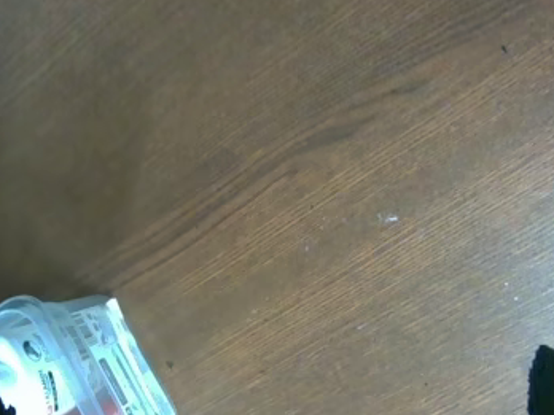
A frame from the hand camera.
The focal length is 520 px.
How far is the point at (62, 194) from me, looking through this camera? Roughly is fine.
38 centimeters.
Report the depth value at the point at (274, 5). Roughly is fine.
35 centimeters.
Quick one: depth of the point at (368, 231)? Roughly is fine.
34 centimeters.
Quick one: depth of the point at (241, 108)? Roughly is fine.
36 centimeters.
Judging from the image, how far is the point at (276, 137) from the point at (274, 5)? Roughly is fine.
9 centimeters.
